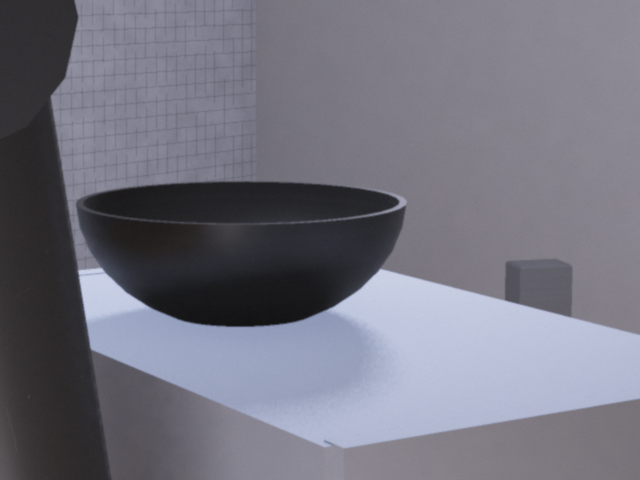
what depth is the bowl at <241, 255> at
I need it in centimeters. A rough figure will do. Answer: 71 centimeters
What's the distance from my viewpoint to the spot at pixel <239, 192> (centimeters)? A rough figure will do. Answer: 84 centimeters
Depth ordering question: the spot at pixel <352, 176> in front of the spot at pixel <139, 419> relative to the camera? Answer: No
